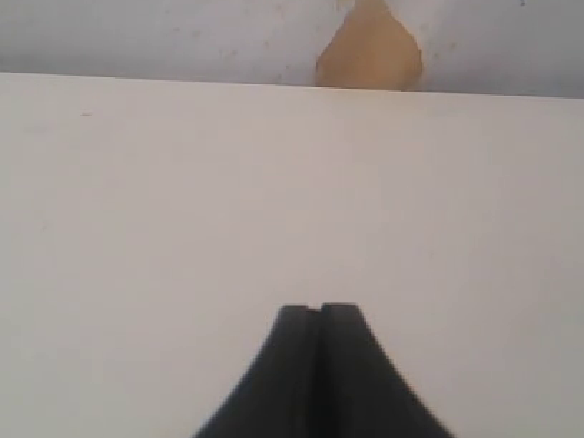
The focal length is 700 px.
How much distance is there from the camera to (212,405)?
36.5 centimetres

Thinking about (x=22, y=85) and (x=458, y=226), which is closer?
(x=458, y=226)

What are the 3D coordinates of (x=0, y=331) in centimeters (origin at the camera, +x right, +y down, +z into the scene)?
(-16.4, 6.2, 41.2)

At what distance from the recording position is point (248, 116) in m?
0.673

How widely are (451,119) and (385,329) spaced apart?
1.063 ft

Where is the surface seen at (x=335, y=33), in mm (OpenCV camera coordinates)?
(47, -199, 744)

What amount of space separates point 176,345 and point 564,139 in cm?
41.5

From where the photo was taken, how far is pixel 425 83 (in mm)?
766

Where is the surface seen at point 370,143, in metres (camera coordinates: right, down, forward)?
(0.070, -0.067, 0.626)

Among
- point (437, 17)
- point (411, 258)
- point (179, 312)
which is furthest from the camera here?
point (437, 17)

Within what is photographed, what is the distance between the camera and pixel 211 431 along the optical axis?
80mm

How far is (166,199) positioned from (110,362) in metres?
0.172

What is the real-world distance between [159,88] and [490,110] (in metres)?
0.342

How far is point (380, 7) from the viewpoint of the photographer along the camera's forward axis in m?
0.726

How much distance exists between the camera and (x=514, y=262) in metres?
0.471

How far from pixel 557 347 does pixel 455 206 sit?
6.12 inches

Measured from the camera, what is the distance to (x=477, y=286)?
1.470 feet

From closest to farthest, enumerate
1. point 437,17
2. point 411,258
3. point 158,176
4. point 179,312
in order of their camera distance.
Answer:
1. point 179,312
2. point 411,258
3. point 158,176
4. point 437,17

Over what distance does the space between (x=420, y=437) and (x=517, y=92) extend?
745mm

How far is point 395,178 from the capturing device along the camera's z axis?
569 millimetres

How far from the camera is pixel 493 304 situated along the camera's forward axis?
0.433 metres

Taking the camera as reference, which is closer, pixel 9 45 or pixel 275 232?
pixel 275 232

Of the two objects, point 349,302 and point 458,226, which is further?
point 458,226
